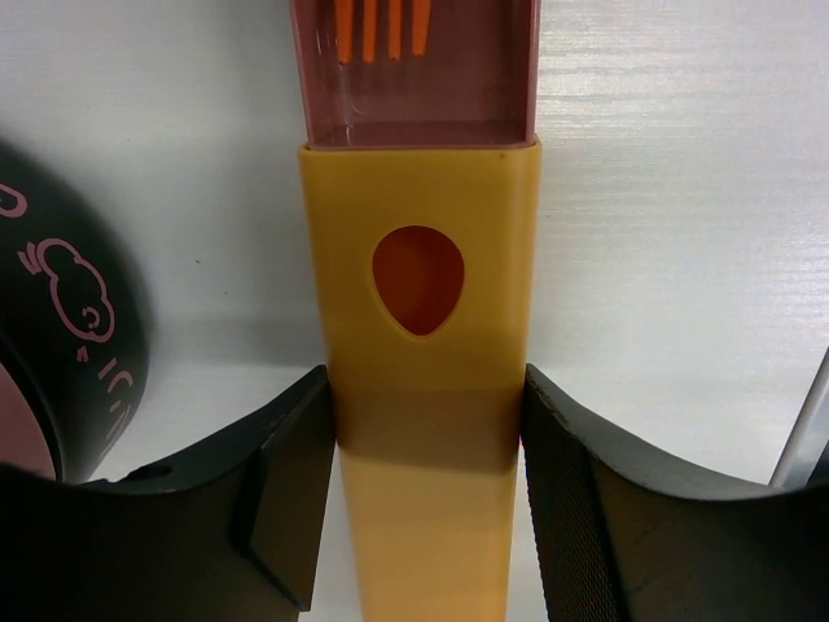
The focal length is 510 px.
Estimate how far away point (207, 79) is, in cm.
11.8
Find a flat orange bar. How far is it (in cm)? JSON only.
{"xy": [421, 259], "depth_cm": 11.3}
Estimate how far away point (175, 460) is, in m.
0.081
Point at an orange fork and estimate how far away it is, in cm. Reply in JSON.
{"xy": [369, 31], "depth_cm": 10.4}
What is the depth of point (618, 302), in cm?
14.3
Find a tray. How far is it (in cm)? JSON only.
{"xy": [415, 104], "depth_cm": 11.0}
